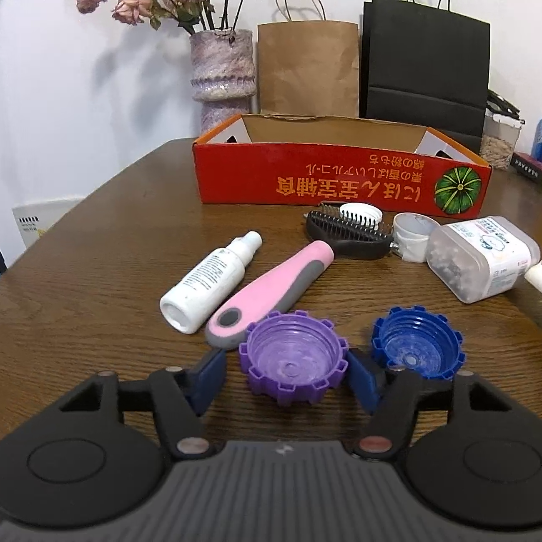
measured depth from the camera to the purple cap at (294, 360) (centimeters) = 14.6
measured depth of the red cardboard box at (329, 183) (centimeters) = 30.5
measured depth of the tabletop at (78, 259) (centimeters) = 25.2
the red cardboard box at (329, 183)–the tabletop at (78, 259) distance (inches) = 10.3
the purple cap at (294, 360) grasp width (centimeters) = 5.0
